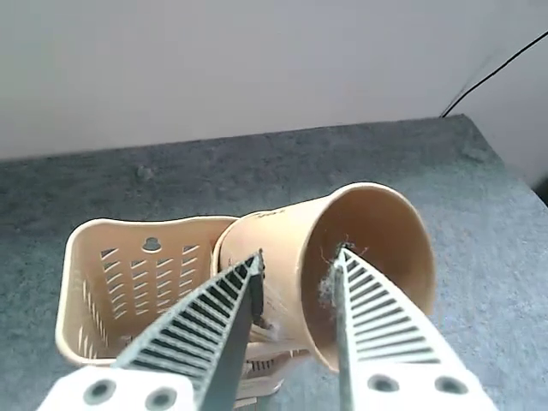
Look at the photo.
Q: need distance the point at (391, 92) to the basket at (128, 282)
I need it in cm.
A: Best guess: 45.1 centimeters.
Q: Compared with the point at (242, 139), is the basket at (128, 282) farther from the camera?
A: no
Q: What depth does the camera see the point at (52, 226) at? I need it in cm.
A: Around 36.5 centimeters.
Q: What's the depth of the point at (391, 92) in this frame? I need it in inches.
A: About 21.9 inches.
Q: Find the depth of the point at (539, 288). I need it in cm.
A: Depth: 46.8 centimeters.
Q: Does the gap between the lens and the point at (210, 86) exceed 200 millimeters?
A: yes
